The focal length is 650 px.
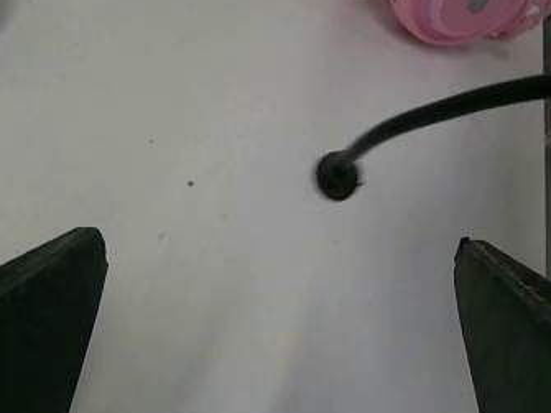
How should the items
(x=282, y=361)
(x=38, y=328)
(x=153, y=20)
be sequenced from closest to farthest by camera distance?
(x=38, y=328), (x=282, y=361), (x=153, y=20)

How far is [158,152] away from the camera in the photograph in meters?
0.327

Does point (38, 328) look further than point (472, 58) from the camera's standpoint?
No

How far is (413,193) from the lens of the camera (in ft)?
1.275

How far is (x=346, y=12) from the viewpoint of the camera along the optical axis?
18.54 inches

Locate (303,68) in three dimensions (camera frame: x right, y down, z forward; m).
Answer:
(0.018, -0.089, 0.413)

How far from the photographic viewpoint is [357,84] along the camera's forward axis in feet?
1.400

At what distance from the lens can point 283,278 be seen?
31.5cm

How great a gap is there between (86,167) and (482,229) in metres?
0.237

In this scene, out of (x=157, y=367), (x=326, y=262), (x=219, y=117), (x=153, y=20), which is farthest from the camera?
(x=153, y=20)

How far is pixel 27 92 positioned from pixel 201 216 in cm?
10.4

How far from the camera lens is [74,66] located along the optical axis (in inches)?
13.26

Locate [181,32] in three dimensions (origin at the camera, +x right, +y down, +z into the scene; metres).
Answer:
(-0.056, -0.105, 0.386)

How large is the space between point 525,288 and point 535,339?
0.039 ft

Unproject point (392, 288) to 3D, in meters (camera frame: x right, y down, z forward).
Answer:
(0.061, 0.043, 0.339)

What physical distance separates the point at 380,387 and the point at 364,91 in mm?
203

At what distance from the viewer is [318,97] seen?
0.403m

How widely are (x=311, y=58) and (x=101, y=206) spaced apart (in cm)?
19.0

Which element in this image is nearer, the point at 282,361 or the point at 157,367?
the point at 157,367

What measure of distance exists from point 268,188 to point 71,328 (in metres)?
0.215

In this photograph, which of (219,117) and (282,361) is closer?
(282,361)

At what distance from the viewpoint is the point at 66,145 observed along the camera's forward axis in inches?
12.11

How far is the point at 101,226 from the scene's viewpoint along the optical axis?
29.1cm
